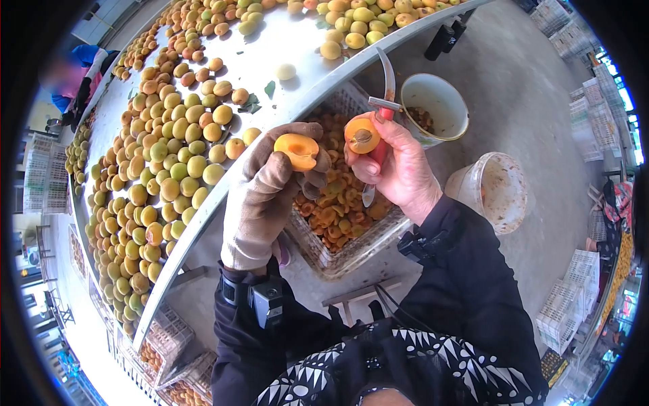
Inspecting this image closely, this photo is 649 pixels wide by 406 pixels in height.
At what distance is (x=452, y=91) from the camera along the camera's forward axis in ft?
1.54

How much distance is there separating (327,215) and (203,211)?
40.4 centimetres

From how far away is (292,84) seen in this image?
13.10 inches

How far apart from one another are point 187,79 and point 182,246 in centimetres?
37.6

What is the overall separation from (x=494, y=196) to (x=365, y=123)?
2.483 ft

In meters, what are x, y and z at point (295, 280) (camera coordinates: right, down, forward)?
(-0.130, 0.231, 0.712)

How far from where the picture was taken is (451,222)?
0.23 meters

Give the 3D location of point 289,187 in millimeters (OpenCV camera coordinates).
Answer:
(-47, -32, 225)

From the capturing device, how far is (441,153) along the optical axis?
2.275 ft

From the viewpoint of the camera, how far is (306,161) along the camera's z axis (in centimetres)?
17.7

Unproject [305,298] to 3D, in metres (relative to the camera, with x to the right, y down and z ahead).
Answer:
(-0.097, 0.300, 0.717)

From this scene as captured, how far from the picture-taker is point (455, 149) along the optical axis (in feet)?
2.30

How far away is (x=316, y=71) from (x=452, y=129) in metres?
0.48

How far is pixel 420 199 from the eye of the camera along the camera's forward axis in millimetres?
235

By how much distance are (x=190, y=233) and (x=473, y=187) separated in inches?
26.78

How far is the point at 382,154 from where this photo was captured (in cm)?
23.7

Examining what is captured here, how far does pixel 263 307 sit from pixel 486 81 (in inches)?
51.77

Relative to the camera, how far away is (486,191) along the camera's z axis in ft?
2.21
